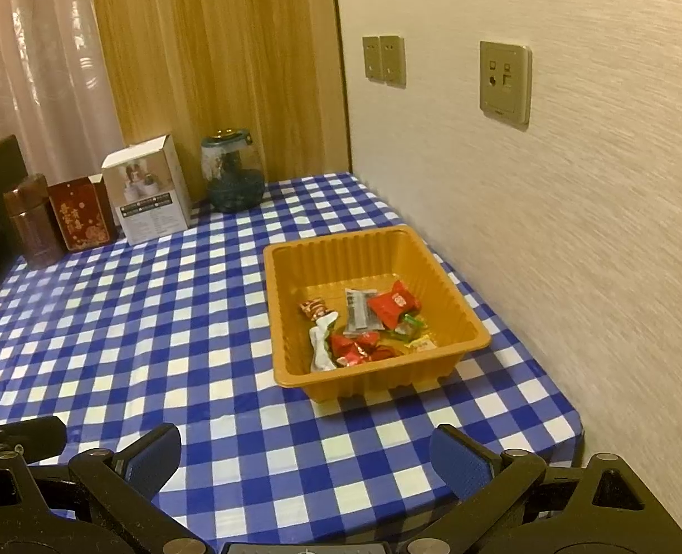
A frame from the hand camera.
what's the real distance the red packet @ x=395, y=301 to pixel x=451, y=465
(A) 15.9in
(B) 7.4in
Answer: (A)
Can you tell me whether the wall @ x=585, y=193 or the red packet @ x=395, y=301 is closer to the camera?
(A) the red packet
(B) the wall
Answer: (B)
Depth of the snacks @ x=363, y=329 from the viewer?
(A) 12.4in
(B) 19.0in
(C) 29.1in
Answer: (B)
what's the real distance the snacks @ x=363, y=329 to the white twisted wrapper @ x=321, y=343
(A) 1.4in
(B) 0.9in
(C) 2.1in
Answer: (C)
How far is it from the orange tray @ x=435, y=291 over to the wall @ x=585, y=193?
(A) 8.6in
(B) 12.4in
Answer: (A)
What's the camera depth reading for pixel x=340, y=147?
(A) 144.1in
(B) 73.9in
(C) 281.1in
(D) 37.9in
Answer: (D)
